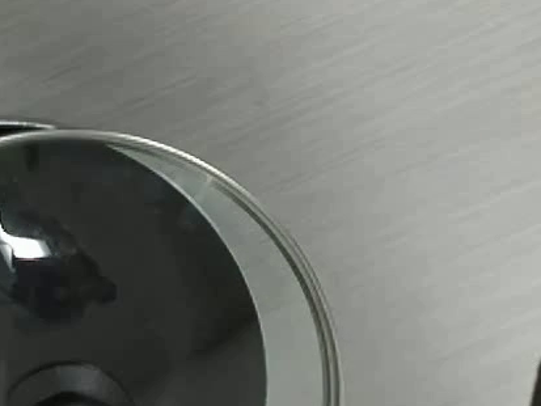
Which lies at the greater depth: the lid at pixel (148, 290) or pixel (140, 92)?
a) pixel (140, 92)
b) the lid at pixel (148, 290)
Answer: a)
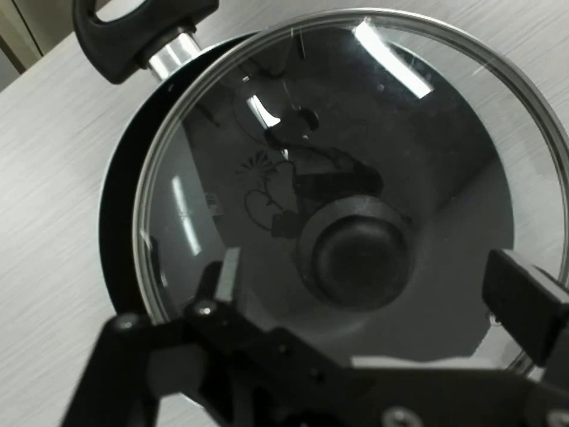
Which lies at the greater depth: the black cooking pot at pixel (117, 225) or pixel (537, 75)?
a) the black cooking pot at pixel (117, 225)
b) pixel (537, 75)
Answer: b)
